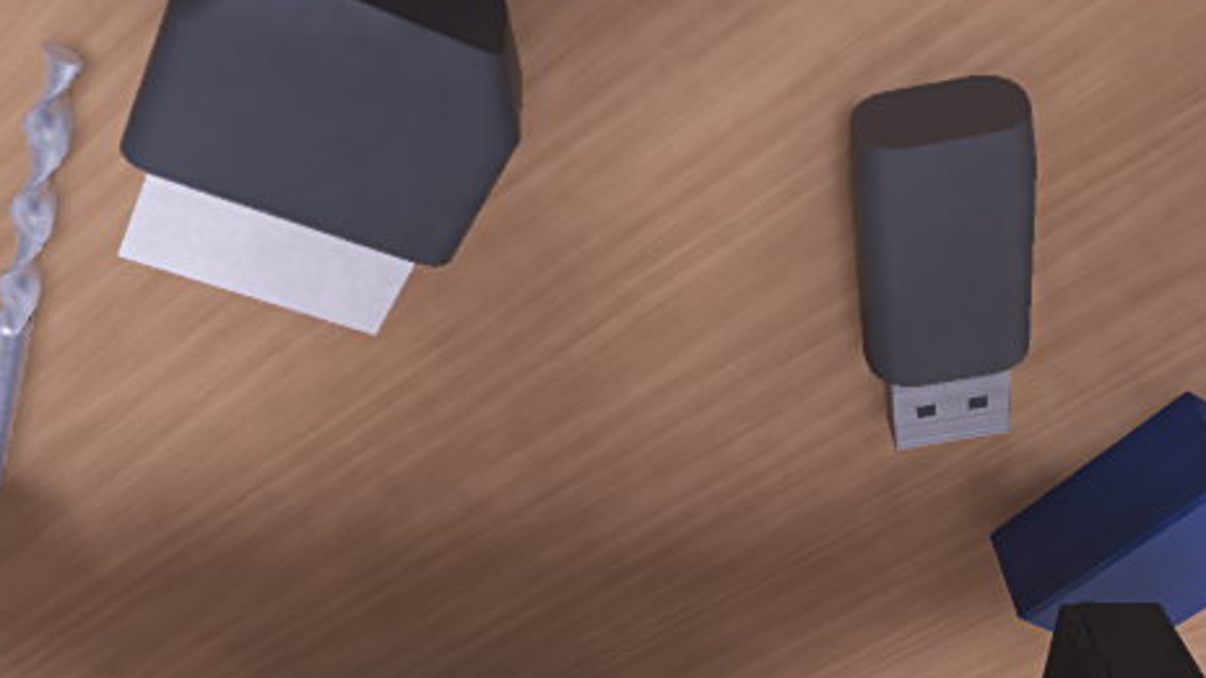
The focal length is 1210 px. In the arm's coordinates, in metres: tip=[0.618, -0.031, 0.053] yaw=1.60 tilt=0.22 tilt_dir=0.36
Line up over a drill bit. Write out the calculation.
Drill bit: at (22, 276)
Going straight down, the gripper lands at: (516, 464)
Offset right in the picture ~ -0.043 m
Offset up in the picture ~ 0.033 m
Picture right, in the arm's axes = (cos(yaw), sin(yaw)) = (cos(1.60), sin(1.60)) = (-0.029, 1.000)
Picture up, in the arm's axes = (-sin(yaw), cos(yaw)) = (-1.000, -0.029)
Move = offset right * picture right + offset up * picture up = -0.043 * (-0.029, 1.000) + 0.033 * (-1.000, -0.029) = (-0.032, -0.044) m
Goal = tip + move = (0.618, -0.031) + (-0.032, -0.044) = (0.586, -0.075) m
Length of the move = sqrt((-0.032)**2 + (-0.044)**2) = 0.054 m
Already lined up (within 0.02 m)? 0.054 >= 0.02, so no
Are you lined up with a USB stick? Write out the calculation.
USB stick: at (944, 250)
Going straight down, the gripper lands at: (516, 464)
Offset right in the picture ~ 0.039 m
Offset up in the picture ~ 0.039 m
Picture right, in the arm's axes = (cos(yaw), sin(yaw)) = (cos(1.60), sin(1.60)) = (-0.029, 1.000)
Picture up, in the arm's axes = (-sin(yaw), cos(yaw)) = (-1.000, -0.029)
Move = offset right * picture right + offset up * picture up = 0.039 * (-0.029, 1.000) + 0.039 * (-1.000, -0.029) = (-0.040, 0.038) m
Goal = tip + move = (0.618, -0.031) + (-0.040, 0.038) = (0.578, 0.007) m
Length of the move = sqrt((-0.040)**2 + 0.038**2) = 0.055 m
Lined up (within 0.02 m)? 0.055 >= 0.02, so no
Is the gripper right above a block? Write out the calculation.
Block: at (1160, 518)
Going straight down, the gripper lands at: (516, 464)
Offset right in the picture ~ 0.069 m
Offset up in the picture ~ 0.002 m
Picture right, in the arm's axes = (cos(yaw), sin(yaw)) = (cos(1.60), sin(1.60)) = (-0.029, 1.000)
Picture up, in the arm's axes = (-sin(yaw), cos(yaw)) = (-1.000, -0.029)
Move = offset right * picture right + offset up * picture up = 0.069 * (-0.029, 1.000) + 0.002 * (-1.000, -0.029) = (-0.004, 0.069) m
Goal = tip + move = (0.618, -0.031) + (-0.004, 0.069) = (0.614, 0.038) m
Length of the move = sqrt((-0.004)**2 + 0.069**2) = 0.069 m
Lined up (within 0.02 m)? 0.069 >= 0.02, so no
